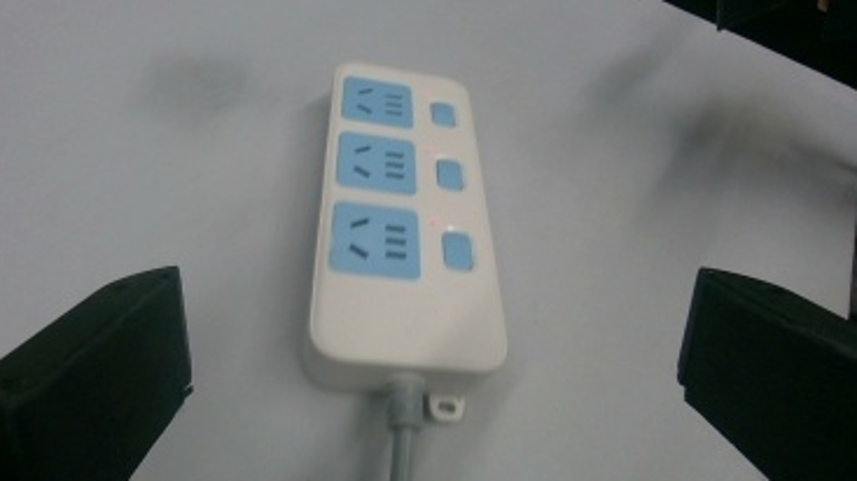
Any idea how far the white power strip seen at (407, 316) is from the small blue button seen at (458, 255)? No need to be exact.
About 0.04 m
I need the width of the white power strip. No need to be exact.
About 0.07 m
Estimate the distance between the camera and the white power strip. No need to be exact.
About 0.18 m
